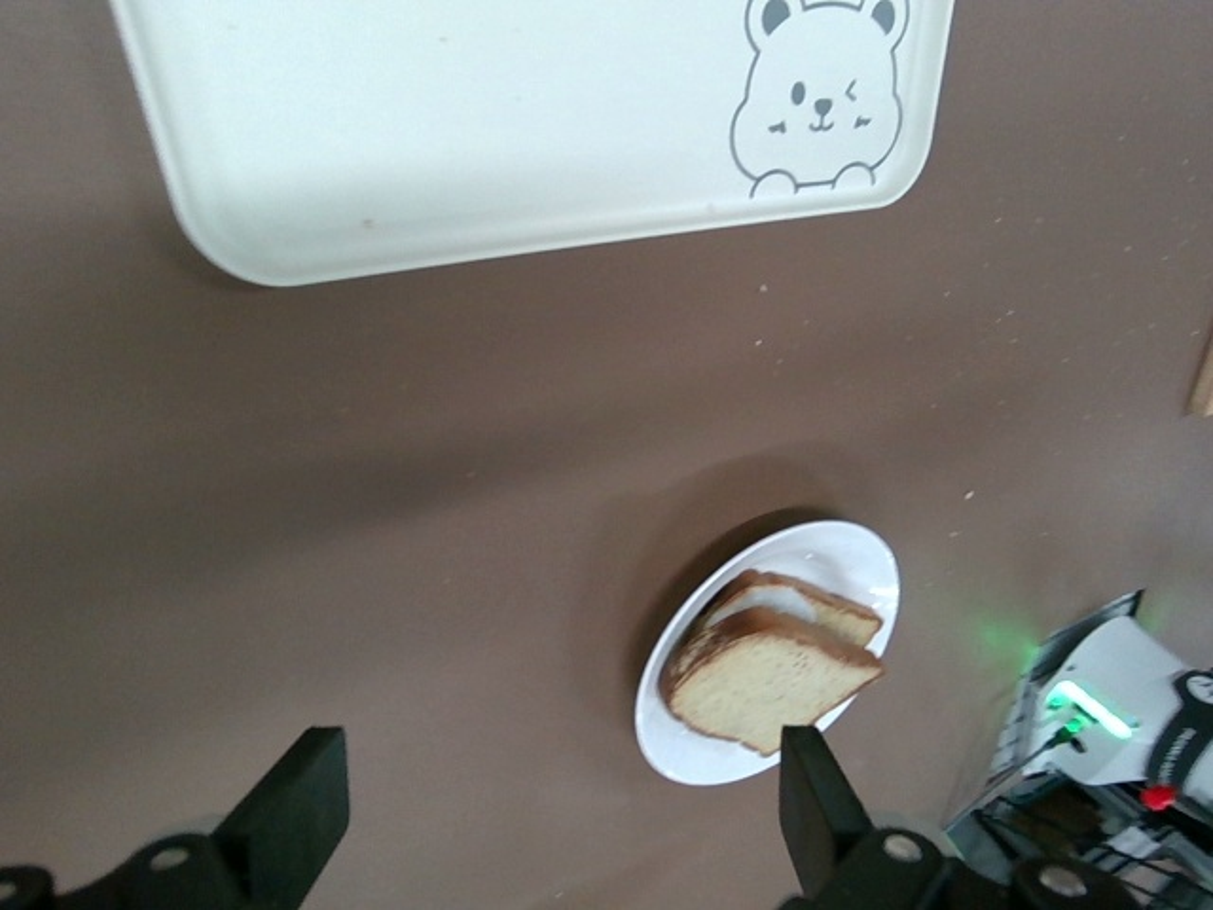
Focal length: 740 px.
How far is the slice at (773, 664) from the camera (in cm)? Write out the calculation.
Physical size ≈ 10.8 cm
Edges: (691, 725), (823, 629)
Size in pixels = √((823 - 691)² + (725 - 629)²) = 163 px
Distance = focal length · physical size / size in pixels = 740 · 10.8 / 163 = 49.0 cm
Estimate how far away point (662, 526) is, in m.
0.46
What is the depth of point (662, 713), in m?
0.50
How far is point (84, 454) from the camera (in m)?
0.29
